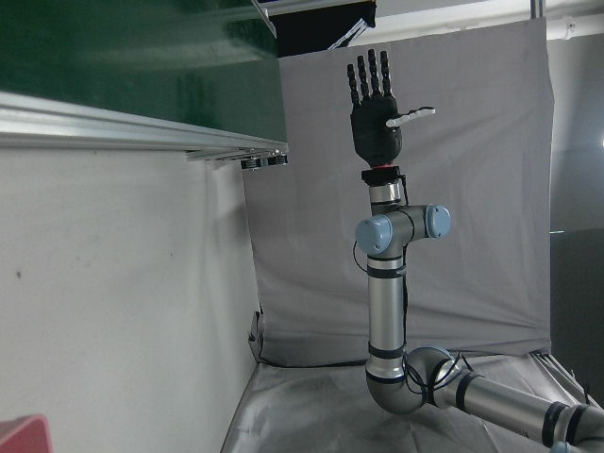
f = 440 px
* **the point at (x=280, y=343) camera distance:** 145.0 centimeters
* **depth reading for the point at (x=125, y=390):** 62.8 centimeters
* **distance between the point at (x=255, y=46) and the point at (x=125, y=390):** 61.5 centimeters
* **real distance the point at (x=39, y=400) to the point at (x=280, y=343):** 102.7 centimeters
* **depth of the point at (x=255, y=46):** 79.9 centimeters
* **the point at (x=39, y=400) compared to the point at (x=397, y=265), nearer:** the point at (x=39, y=400)
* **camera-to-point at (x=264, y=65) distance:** 88.0 centimeters
